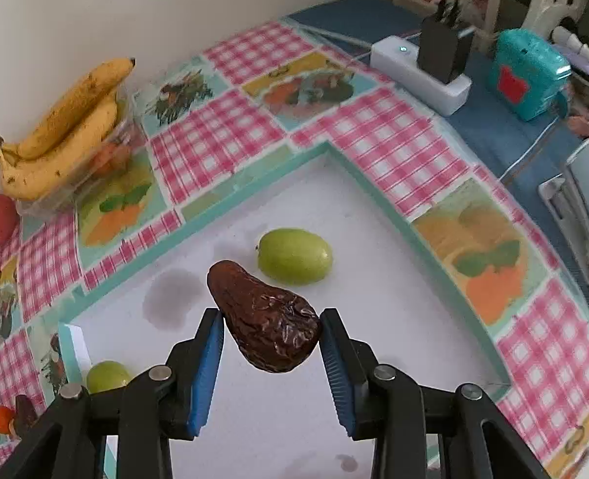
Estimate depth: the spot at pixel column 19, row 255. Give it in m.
Roughly 0.28 metres from the viewpoint.
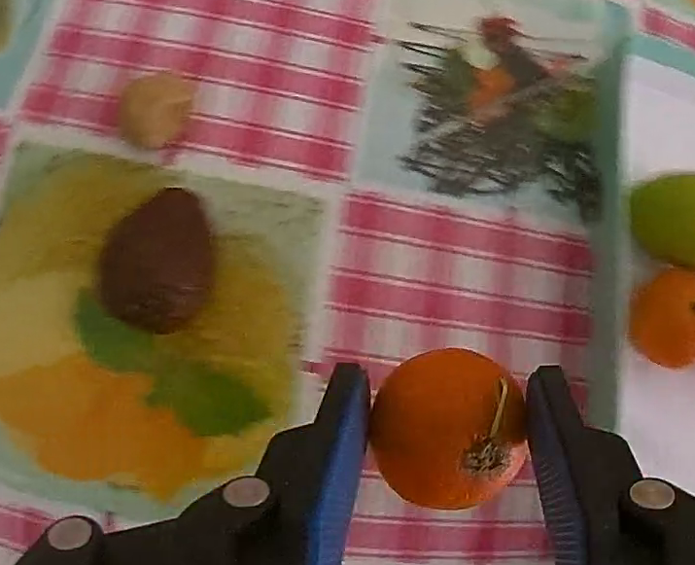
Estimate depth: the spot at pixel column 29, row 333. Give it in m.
Roughly 0.18 metres from the viewpoint.
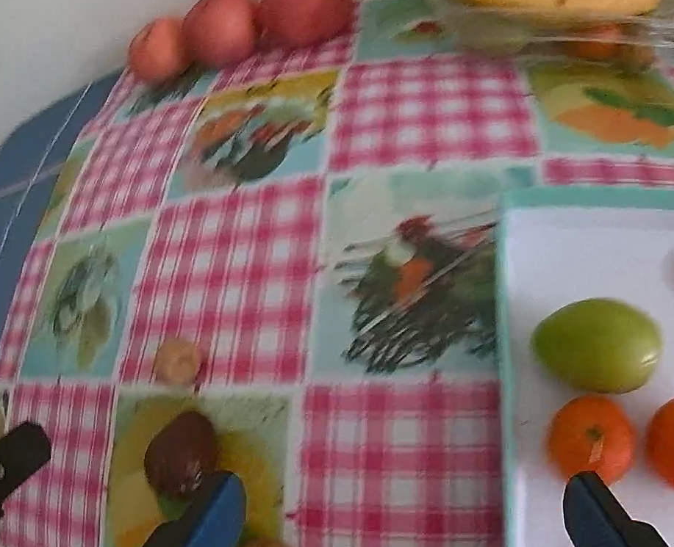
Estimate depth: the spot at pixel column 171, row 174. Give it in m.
Roughly 0.32 metres from the viewpoint.
